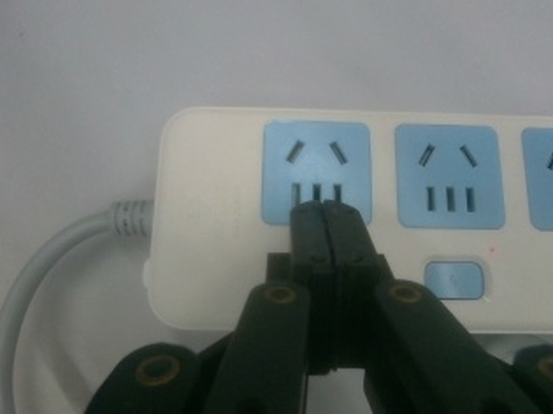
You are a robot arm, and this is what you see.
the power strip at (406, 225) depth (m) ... 0.12
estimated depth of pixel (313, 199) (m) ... 0.12
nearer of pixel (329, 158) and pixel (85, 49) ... pixel (329, 158)
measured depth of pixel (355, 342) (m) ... 0.08
